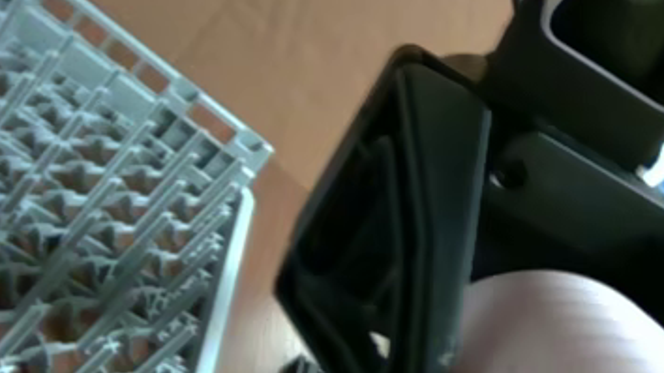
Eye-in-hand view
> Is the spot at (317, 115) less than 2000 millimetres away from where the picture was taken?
Yes
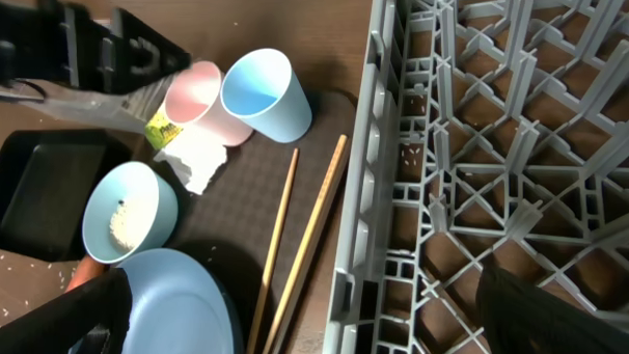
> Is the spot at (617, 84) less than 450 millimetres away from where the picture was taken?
Yes
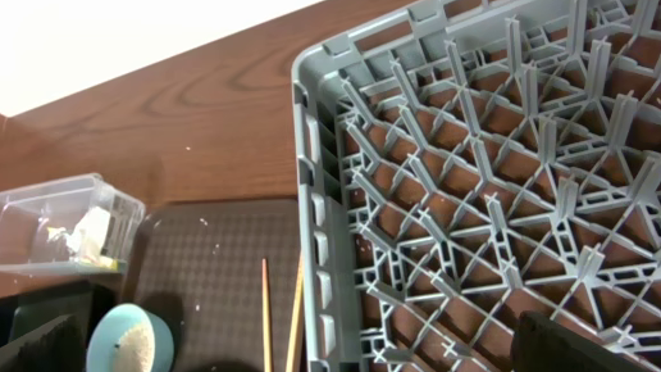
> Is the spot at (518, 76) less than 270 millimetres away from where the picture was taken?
No
